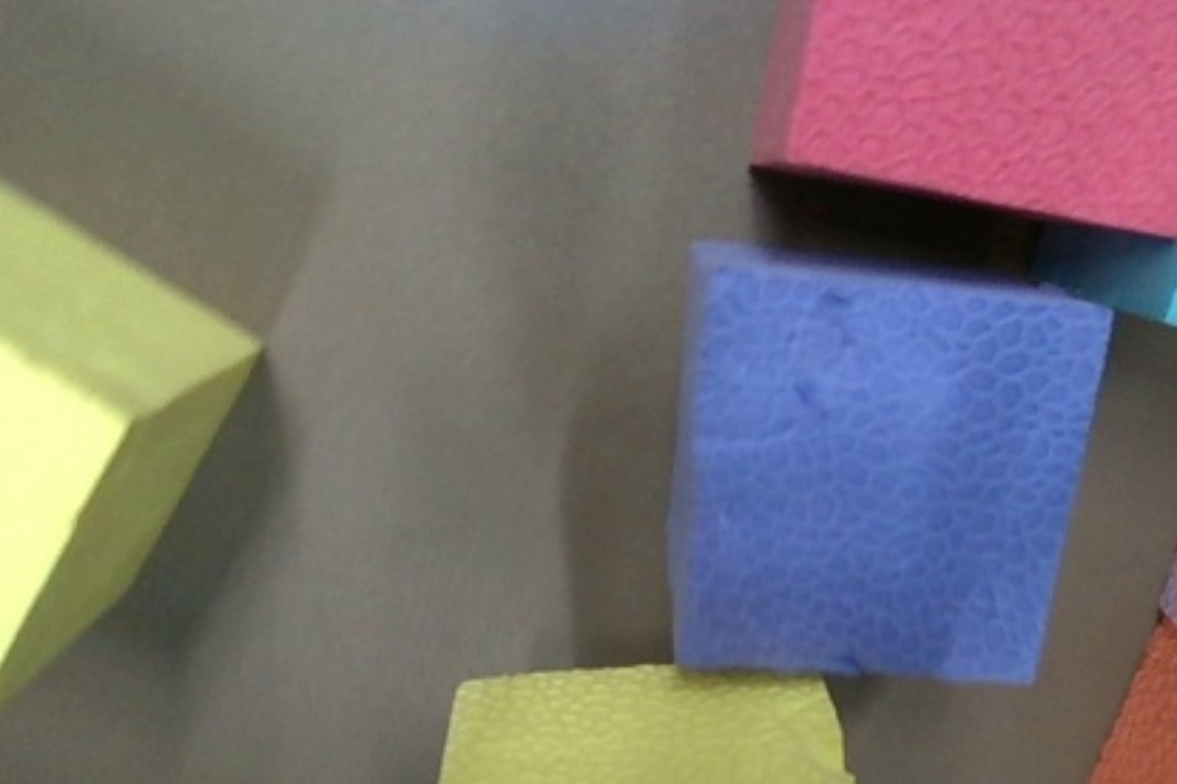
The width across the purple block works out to 60 mm.
